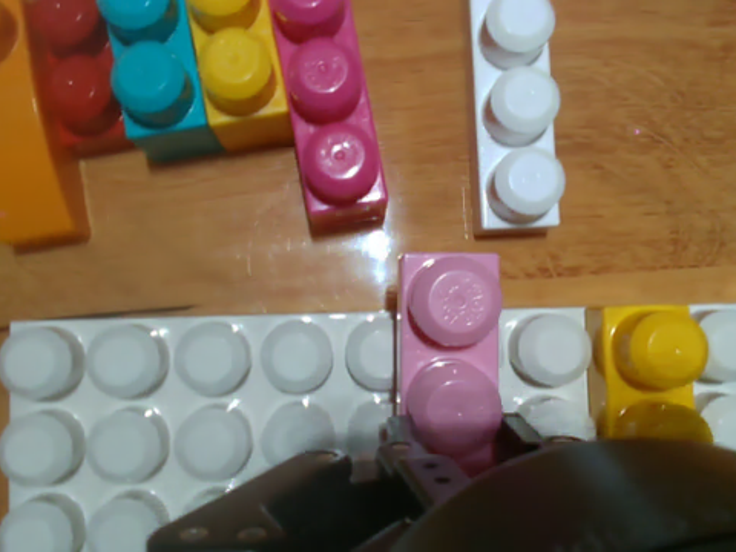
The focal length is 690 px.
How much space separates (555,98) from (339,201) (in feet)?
0.302

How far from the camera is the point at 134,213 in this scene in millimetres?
293

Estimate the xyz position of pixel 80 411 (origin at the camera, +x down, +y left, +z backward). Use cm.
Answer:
(5.1, 10.8, -25.8)

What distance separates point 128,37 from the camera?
0.829 ft

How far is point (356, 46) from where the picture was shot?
26.5cm

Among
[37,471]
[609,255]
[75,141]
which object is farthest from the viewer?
[609,255]

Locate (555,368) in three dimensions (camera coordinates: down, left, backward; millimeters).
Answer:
(34, -69, -259)

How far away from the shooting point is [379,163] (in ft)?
0.848

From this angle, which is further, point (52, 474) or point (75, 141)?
point (75, 141)

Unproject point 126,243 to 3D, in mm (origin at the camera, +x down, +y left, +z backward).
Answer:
(-14, 103, -292)

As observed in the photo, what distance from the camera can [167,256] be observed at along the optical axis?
0.292m

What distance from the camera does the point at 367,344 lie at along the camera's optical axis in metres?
0.255

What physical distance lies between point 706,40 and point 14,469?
0.329 metres

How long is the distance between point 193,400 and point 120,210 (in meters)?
0.091

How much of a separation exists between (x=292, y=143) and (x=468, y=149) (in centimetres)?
7.6

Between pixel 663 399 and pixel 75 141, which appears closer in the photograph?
pixel 663 399

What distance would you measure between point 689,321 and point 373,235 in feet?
0.409

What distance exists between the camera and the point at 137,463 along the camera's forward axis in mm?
247

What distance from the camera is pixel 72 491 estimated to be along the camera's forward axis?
0.254 metres

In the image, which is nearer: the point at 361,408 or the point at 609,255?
the point at 361,408

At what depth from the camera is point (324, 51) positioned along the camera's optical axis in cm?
24.4

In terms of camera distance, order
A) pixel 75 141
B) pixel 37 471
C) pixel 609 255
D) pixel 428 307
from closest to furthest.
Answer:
pixel 428 307 < pixel 37 471 < pixel 75 141 < pixel 609 255

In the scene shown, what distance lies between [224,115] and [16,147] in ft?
0.264
